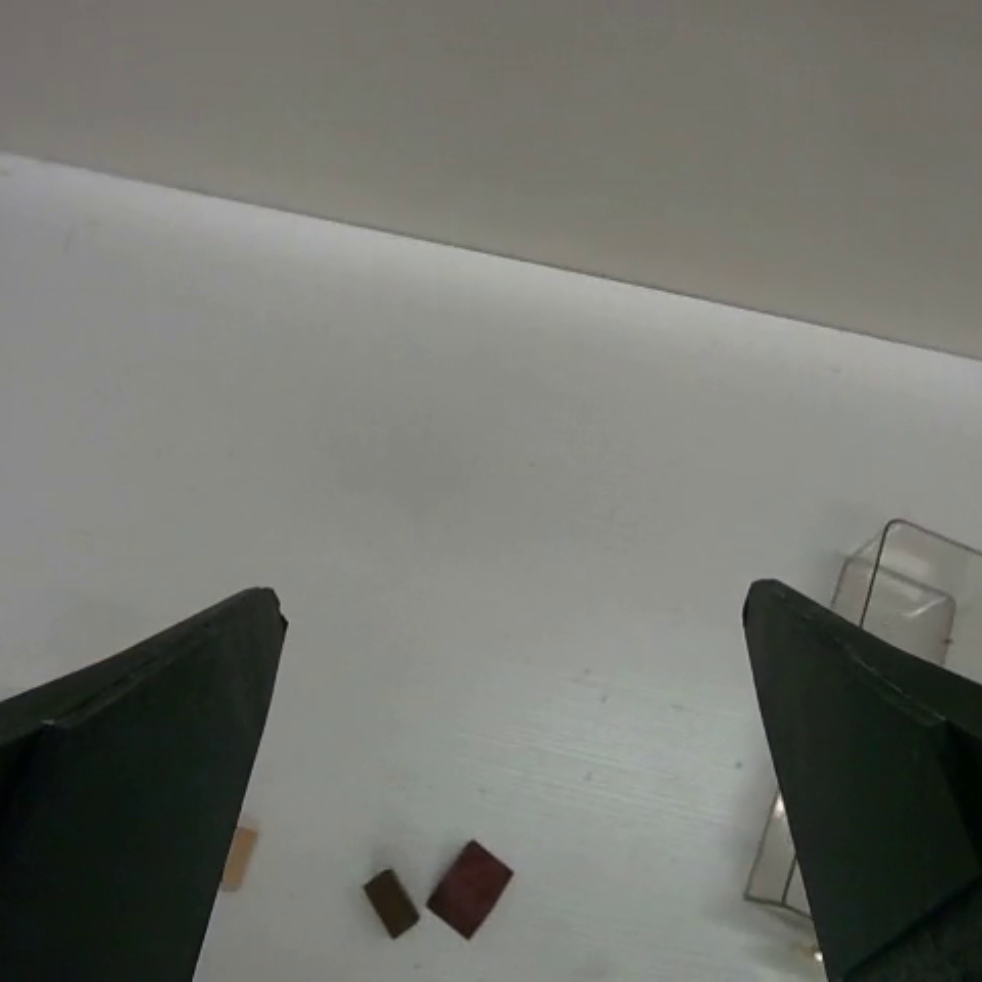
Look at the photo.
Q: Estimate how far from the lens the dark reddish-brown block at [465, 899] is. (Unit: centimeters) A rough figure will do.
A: 42 cm
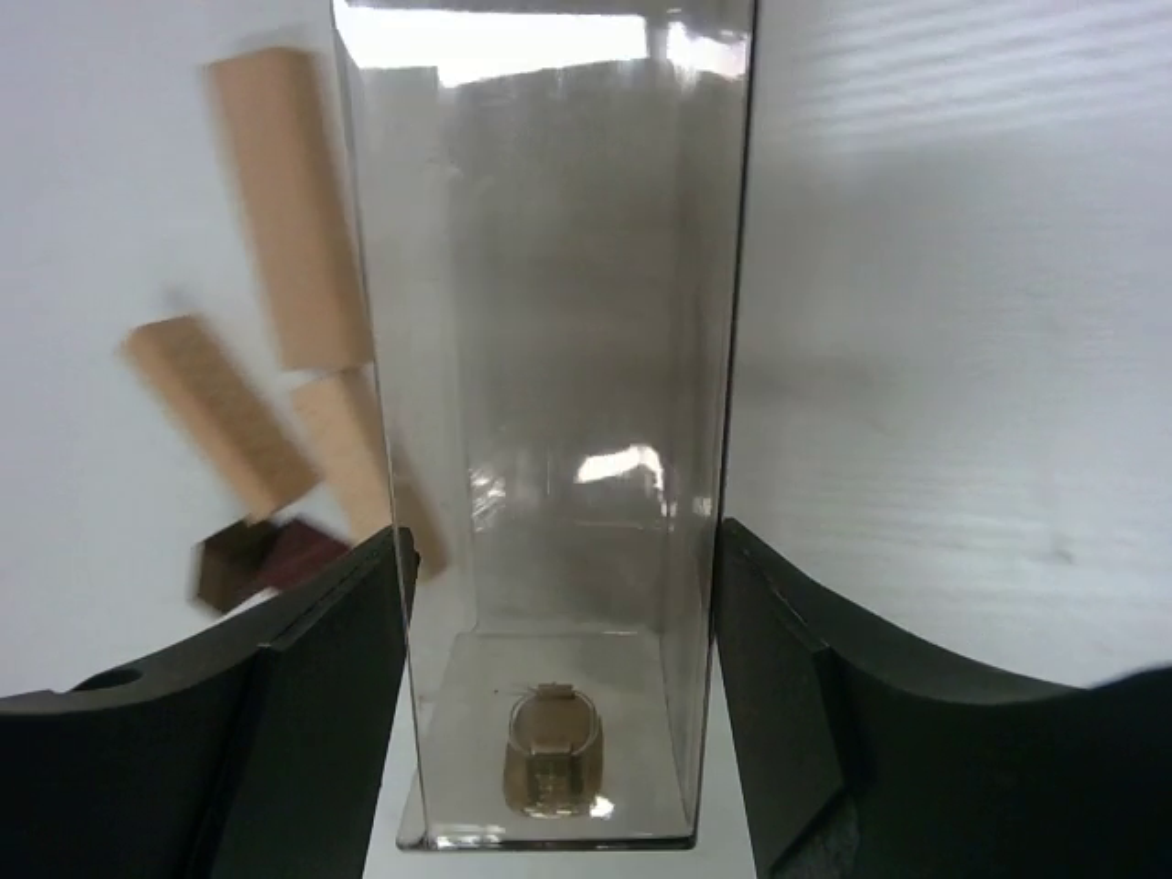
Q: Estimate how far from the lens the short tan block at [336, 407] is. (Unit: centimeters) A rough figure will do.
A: 23 cm
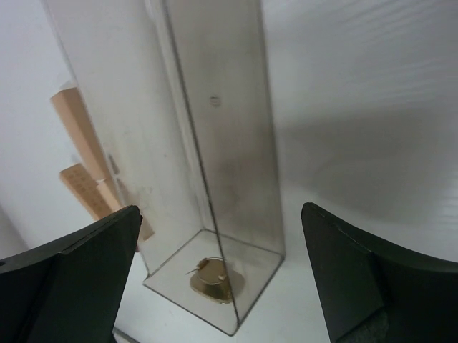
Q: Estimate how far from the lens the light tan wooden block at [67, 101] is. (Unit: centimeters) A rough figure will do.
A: 27 cm
